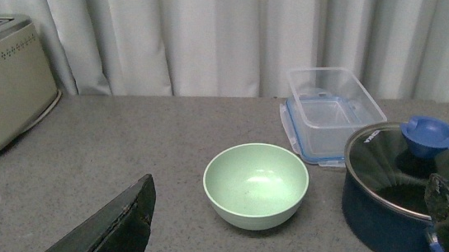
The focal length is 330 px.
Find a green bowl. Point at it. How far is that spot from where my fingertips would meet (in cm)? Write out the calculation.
Where the fingertips would meet: at (282, 182), depth ≈ 10.0 cm
Green bowl: at (255, 182), depth ≈ 48.2 cm
Ahead = object depth - fingertip depth = 48.2 - 10.0 = 38.2 cm
Right of the fingertips ≈ -1.0 cm
Down from the fingertips ≈ 8.6 cm
Total distance = sqrt(ahead^2 + right^2 + down^2) = sqrt(38.2^2 + (-1.0)^2 + 8.6^2) = 39.2 cm
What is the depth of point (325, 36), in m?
0.689
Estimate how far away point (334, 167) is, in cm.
52.4
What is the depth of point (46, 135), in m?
0.619
